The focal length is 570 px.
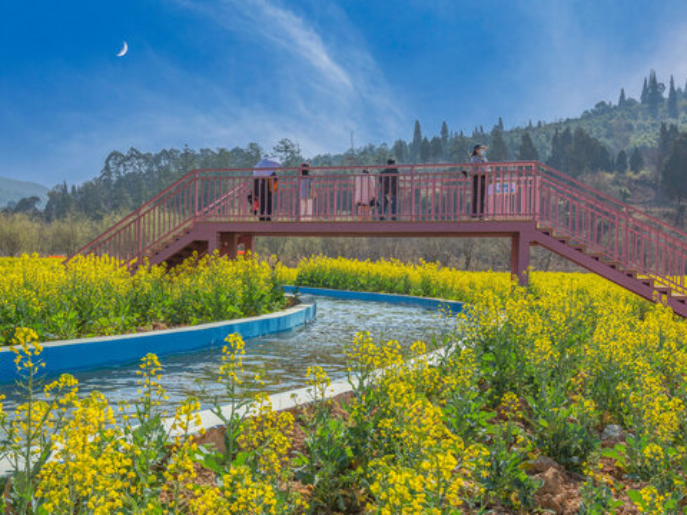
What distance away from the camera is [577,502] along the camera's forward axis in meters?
3.25

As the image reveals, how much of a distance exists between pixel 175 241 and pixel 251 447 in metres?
12.5

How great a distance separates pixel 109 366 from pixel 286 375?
89.6 inches

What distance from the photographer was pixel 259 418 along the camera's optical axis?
3056 mm

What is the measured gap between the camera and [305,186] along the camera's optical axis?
643 inches

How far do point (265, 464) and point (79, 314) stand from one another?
6.20m

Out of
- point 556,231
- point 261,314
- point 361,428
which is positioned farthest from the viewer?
point 556,231

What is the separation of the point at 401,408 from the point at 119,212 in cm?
3192

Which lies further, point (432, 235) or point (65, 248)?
point (65, 248)

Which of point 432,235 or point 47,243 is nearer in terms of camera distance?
point 432,235

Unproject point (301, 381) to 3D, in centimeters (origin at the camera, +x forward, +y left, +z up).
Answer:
(624, 47, -137)

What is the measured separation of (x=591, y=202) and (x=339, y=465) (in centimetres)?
1102

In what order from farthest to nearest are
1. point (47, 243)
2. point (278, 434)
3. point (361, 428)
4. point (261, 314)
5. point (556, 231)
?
point (47, 243) → point (556, 231) → point (261, 314) → point (361, 428) → point (278, 434)

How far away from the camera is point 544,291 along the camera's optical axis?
1199 centimetres

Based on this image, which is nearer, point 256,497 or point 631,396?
point 256,497

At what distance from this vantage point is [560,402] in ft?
14.1

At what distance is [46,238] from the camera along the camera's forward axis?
28.0m

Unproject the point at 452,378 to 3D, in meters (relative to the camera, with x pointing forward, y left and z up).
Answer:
(4.05, -0.77, -0.86)

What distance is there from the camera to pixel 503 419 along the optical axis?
4.71 m

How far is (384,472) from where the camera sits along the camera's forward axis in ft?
8.39

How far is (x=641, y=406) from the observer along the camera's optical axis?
12.5 ft

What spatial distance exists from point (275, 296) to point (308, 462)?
9.00m

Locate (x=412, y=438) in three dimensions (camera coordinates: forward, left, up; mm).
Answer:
(2707, -328, -862)
